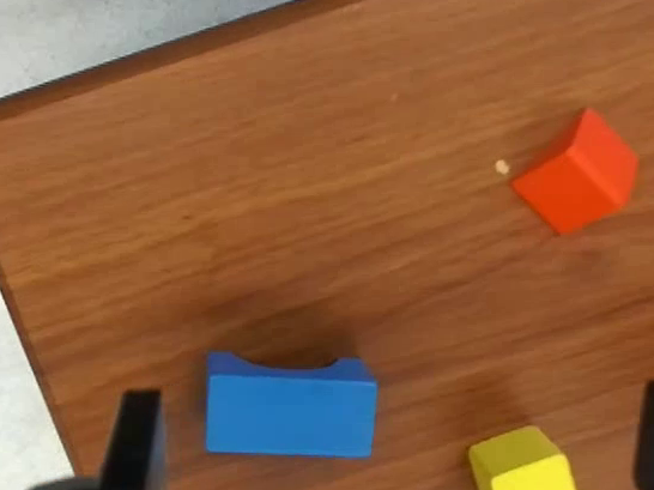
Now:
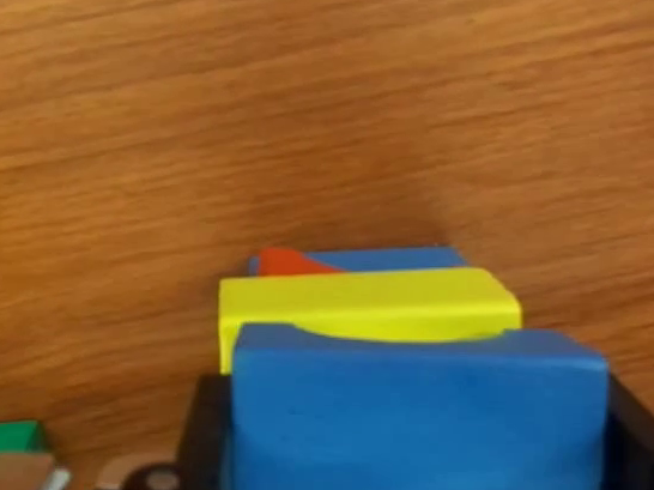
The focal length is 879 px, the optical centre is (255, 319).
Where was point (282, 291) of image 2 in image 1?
out of view
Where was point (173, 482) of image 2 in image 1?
on the gripper
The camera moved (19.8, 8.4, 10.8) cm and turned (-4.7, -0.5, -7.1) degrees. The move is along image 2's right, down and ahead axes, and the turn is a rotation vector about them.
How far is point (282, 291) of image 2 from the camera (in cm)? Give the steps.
Same point in image 1: out of view, so can't triangulate
Depth ~ 19.2 cm
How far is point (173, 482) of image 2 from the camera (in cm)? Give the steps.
Same point in image 1: it moves with the camera, so can't triangulate
Depth ~ 11.9 cm
